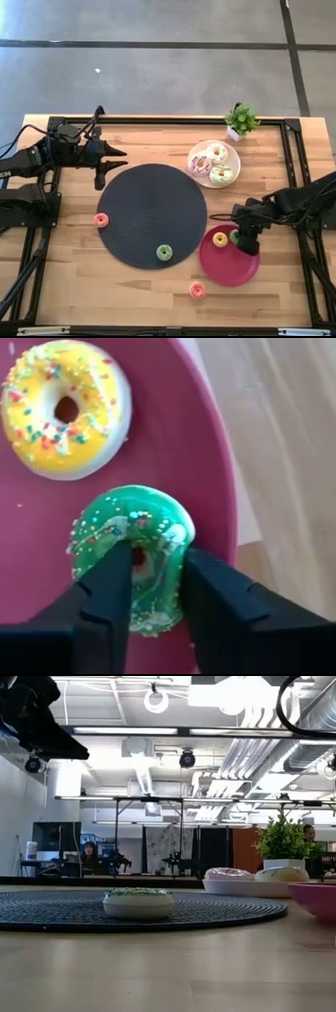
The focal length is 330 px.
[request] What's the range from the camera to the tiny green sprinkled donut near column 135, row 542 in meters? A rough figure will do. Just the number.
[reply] 0.10
